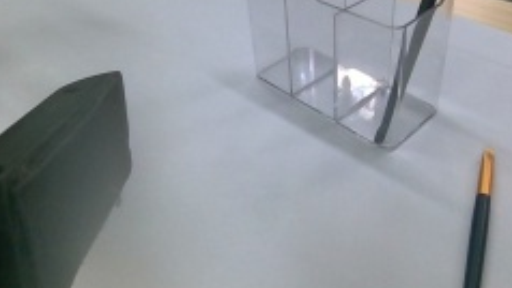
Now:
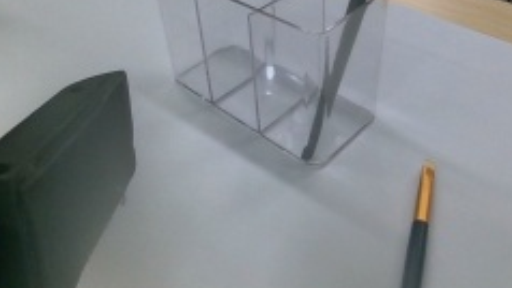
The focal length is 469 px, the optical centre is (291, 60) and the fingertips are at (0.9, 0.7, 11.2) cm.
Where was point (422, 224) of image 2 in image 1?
[485, 197]
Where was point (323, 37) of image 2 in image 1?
[402, 31]
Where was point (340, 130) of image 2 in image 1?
[407, 120]
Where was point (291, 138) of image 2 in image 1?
[364, 125]
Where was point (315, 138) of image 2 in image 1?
[387, 124]
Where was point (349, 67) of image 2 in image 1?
[417, 63]
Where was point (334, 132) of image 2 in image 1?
[402, 121]
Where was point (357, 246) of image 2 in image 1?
[427, 214]
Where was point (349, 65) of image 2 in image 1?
[418, 61]
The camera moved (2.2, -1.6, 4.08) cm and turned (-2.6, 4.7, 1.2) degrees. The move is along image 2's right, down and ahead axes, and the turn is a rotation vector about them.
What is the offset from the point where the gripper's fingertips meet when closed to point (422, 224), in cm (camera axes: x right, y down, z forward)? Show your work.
Match in image 1: (485, 197)
Lens distortion: small
Without the rotation = (485, 197) rotated by (2.6, -4.7, -1.2) degrees = (442, 167)
Shift in y = 167 − 224 = -57 px
Pixels from centre = 167 − 60 = 107 px
Depth = (focal length × move down − pixels from centre × move ahead) / shift = (469 × (-1.6) − 107 × 4.08) / (-57) = (-750.4 − 436.56) / (-57) = -1186.96 / (-57) = 20.8 cm
Right of the camera = (x − centre x) × depth / focal length = (422 − 291) × 20.8 / 469 = 5.8 cm
Down from the camera = (y − centre y) × depth / focal length = (224 − 60) × 20.8 / 469 = 7.3 cm
Offset = (right, down, depth) − fingertips = (5.8, 7.3, 20.8) − (0.9, 0.7, 11.2) = (4.9, 6.6, 9.6) cm
If I closed now, would that point be between the fingertips? no
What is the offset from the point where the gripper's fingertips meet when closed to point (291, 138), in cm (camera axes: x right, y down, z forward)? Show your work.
Match in image 1: (364, 125)
Lens distortion: small
Without the rotation = (364, 125) rotated by (2.6, -4.7, -1.2) degrees = (326, 102)
Shift in y = 102 − 138 = -36 px
Pixels from centre = 102 − 60 = 42 px
Depth = (focal length × move down − pixels from centre × move ahead) / shift = (469 × (-1.6) − 42 × 4.08) / (-36) = (-750.4 − 171.36) / (-36) = -921.76 / (-36) = 25.6 cm
Right of the camera = (x − centre x) × depth / focal length = (291 − 291) × 25.6 / 469 = 0.0 cm
Down from the camera = (y − centre y) × depth / focal length = (138 − 60) × 25.6 / 469 = 4.3 cm
Offset = (right, down, depth) − fingertips = (0.0, 4.3, 25.6) − (0.9, 0.7, 11.2) = (-0.9, 3.6, 14.4) cm
If I closed now, would that point be between the fingertips? no
